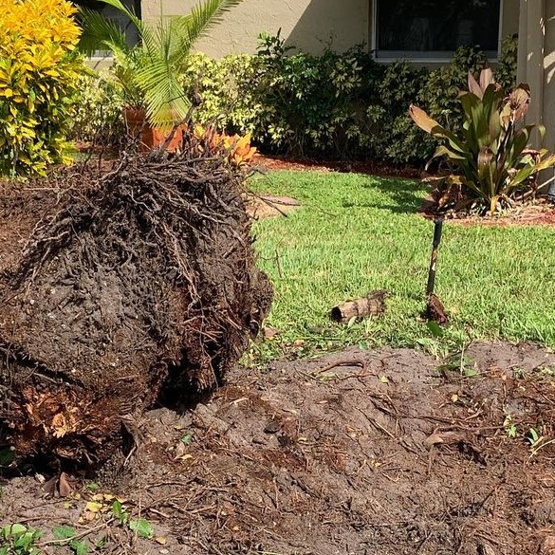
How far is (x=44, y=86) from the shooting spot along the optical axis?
312 inches

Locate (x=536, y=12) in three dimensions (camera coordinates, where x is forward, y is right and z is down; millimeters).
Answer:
(10244, 2459, -2500)

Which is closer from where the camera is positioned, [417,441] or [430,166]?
[417,441]

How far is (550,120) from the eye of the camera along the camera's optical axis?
34.1 ft

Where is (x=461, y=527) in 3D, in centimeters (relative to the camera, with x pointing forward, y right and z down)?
(387, 68, 93)

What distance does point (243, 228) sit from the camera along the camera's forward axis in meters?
4.80

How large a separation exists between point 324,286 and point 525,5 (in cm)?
479

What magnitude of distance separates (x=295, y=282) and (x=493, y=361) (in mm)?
1943

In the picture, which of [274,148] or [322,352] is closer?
[322,352]

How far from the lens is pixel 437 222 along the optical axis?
6009mm

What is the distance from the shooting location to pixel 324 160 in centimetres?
1342

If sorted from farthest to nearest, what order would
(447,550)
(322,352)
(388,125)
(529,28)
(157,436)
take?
1. (388,125)
2. (529,28)
3. (322,352)
4. (157,436)
5. (447,550)

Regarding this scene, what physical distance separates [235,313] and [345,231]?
4.21m

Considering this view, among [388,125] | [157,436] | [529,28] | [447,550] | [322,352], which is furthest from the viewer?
[388,125]

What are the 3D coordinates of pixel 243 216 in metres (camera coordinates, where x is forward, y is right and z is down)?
(4.80, -0.15, -0.27)

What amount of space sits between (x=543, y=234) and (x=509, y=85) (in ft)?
11.8

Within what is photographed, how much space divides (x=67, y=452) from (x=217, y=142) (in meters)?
2.23

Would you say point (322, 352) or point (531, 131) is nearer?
point (322, 352)

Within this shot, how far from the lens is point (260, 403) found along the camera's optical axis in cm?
476

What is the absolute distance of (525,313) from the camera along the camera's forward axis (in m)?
6.20

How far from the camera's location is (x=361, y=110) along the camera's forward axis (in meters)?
13.1

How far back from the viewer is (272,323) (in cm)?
609

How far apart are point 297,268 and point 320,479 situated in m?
3.34
